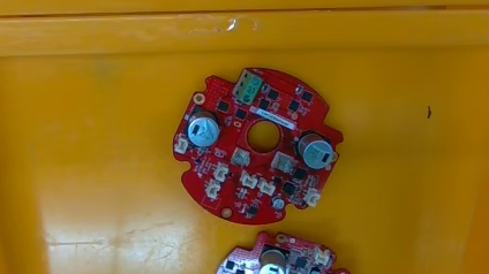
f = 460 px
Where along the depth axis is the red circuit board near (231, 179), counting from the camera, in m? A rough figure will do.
0.26 m
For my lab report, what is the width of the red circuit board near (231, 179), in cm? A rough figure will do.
9 cm
